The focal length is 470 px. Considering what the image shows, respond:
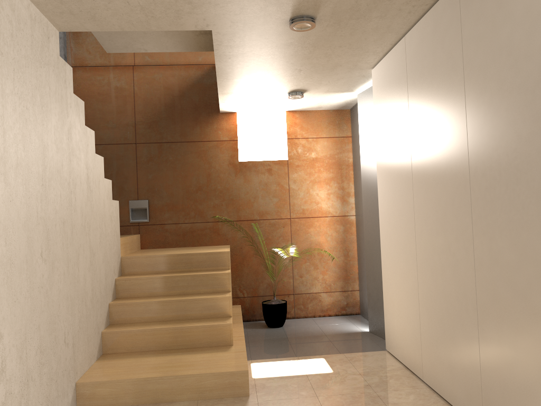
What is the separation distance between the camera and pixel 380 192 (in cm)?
408

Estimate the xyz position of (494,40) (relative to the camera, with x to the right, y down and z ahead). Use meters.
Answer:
(1.09, -0.79, 2.27)

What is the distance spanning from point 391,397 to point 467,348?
694 millimetres

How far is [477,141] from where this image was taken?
2460 millimetres

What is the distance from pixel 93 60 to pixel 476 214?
4.84 meters

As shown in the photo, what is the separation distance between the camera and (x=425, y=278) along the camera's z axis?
10.5ft

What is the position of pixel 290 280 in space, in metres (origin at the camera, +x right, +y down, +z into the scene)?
(0.25, 0.94, 5.67)

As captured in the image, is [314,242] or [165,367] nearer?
[165,367]

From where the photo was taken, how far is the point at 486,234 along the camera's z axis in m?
2.42

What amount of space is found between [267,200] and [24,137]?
11.3ft

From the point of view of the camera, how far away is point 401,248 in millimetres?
3638

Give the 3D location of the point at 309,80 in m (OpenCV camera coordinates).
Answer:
(0.37, -1.17, 4.45)

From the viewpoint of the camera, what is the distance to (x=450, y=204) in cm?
280

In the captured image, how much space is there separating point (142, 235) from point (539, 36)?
180 inches

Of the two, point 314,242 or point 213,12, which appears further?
point 314,242

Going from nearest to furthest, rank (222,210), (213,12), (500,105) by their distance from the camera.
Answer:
1. (500,105)
2. (213,12)
3. (222,210)

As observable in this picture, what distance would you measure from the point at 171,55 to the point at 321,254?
3.03 m

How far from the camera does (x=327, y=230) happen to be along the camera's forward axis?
572 cm

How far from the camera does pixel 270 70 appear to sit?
4.09 meters

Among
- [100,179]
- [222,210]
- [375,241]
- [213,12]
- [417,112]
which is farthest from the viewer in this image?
[222,210]

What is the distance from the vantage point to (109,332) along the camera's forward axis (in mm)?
3774

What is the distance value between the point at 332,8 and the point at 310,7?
13cm
